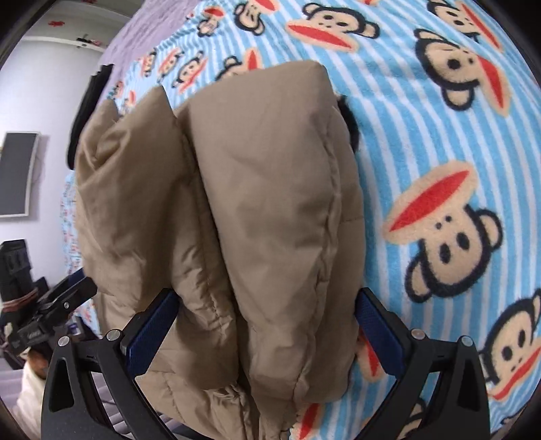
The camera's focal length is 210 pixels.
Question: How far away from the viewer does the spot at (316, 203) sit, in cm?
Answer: Close to 6.4cm.

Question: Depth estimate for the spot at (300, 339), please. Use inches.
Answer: It's roughly 2.8in from the lens.

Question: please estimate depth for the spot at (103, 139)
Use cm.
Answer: About 6.5cm from the camera.

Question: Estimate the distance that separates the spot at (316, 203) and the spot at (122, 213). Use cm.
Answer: My estimate is 7.8cm.

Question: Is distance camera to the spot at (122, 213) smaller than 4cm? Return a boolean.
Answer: False

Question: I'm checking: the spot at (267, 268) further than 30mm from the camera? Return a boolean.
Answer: True

